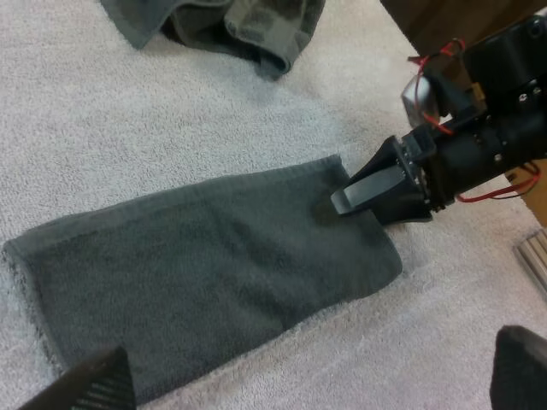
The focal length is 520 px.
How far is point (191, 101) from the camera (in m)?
0.454
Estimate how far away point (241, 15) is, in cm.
52.5
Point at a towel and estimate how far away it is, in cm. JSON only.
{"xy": [191, 275], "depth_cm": 37.5}
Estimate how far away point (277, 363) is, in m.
0.377
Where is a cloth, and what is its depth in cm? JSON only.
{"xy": [268, 32], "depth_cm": 54.1}
